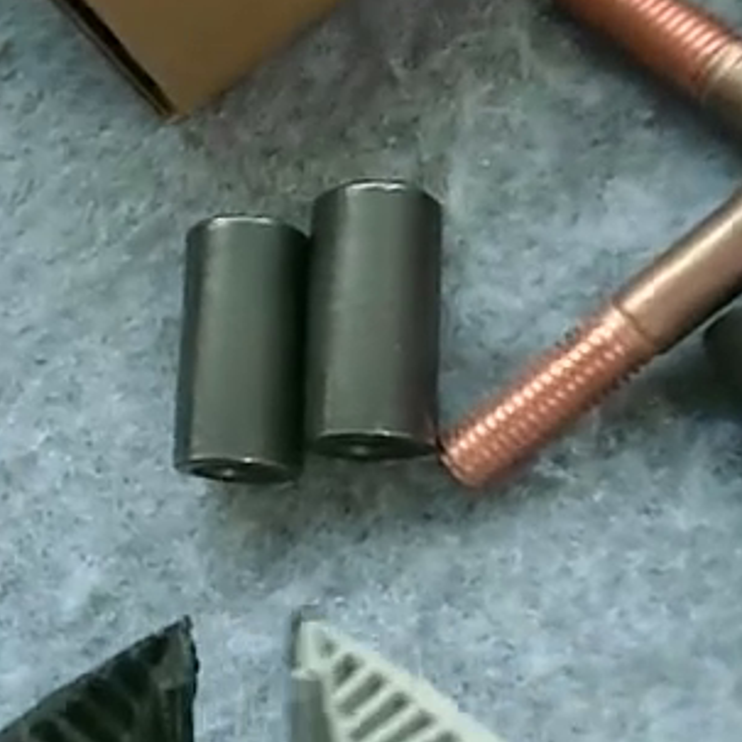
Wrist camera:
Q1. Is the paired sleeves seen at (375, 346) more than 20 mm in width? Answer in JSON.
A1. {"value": true}

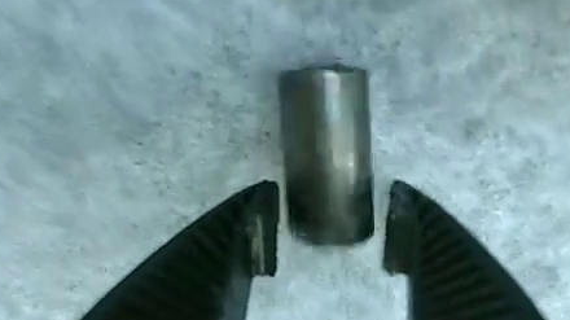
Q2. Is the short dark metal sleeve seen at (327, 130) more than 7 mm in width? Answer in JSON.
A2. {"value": true}

